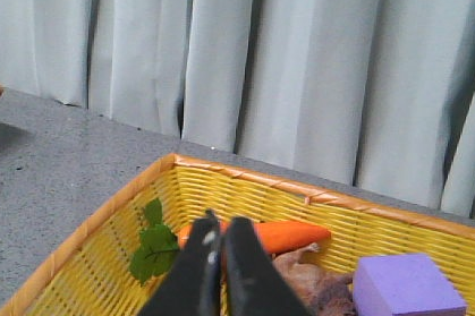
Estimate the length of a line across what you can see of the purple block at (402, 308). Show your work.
Real span ≈ 8.1 cm
Edge pixels: (355, 308), (466, 308)
Span in pixels = 466 - 355 = 111 px
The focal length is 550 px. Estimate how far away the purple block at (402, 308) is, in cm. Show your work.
Depth = focal length × real span / span in pixels = 550 × 8.1 / 111 = 40.1 cm
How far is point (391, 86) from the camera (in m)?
0.664
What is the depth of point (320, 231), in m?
0.514
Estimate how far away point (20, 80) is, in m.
0.860
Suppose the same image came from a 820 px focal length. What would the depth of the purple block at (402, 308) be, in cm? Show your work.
Depth = focal length × real span / span in pixels = 820 × 8.1 / 111 = 59.8 cm
